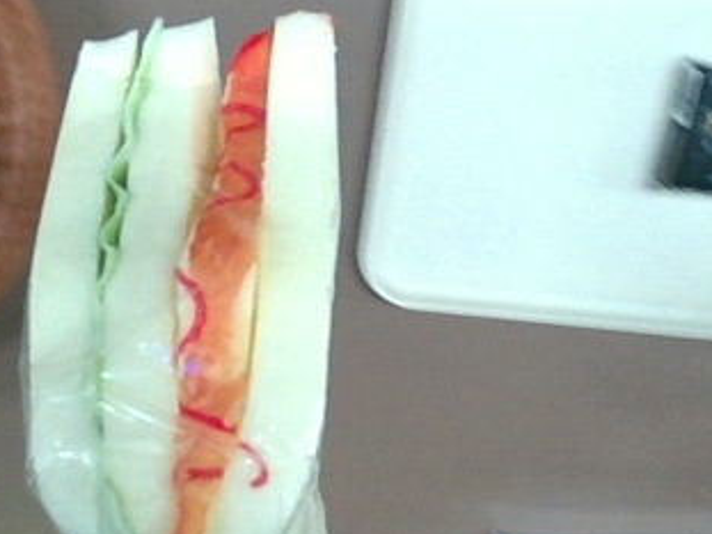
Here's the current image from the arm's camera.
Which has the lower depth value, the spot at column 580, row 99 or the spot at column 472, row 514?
the spot at column 580, row 99
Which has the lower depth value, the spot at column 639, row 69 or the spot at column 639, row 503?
the spot at column 639, row 69
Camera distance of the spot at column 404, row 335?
roughly 55.7 centimeters
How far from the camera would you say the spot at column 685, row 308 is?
roughly 56.8 centimeters
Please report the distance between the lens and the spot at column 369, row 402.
roughly 57.0 centimeters
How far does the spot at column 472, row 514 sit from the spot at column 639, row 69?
roughly 30.2 centimeters
